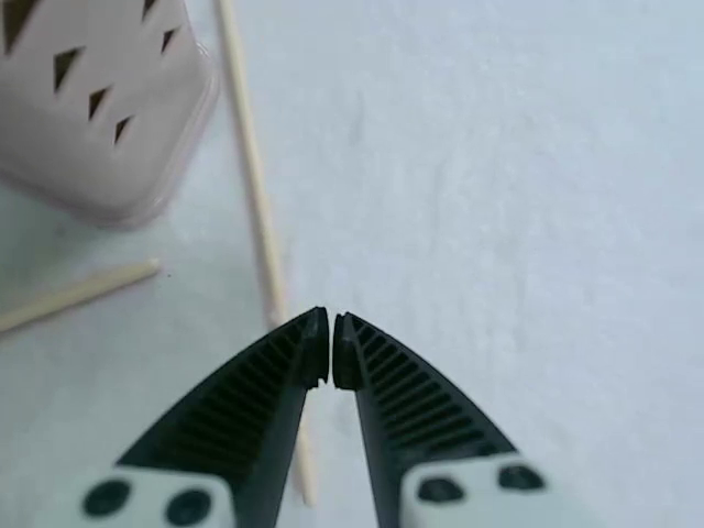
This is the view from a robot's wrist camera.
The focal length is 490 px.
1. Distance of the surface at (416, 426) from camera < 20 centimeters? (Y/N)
Y
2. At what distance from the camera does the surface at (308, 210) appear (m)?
0.182
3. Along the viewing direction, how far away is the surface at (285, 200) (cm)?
18.2
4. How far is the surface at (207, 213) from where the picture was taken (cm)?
17.8
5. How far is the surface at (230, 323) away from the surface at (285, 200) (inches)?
1.9
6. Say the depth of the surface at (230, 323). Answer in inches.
6.8
